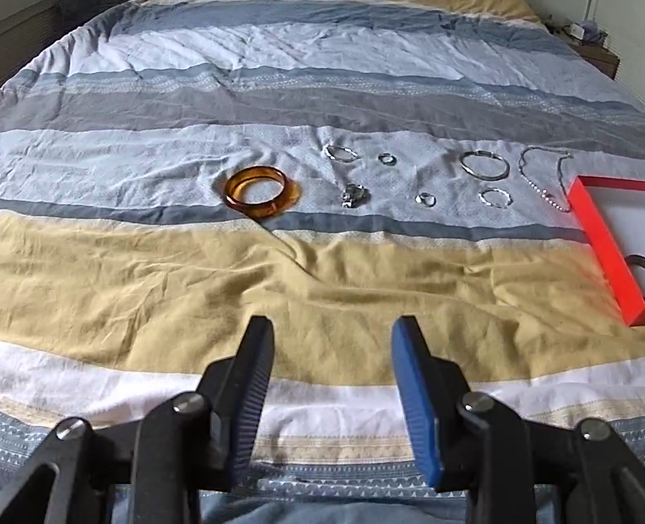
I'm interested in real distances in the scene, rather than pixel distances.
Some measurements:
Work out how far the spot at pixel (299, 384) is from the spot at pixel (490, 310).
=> ~7.1 in
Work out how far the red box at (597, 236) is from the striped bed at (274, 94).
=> ~20.6 in
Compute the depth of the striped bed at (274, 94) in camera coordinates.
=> ~24.3 in
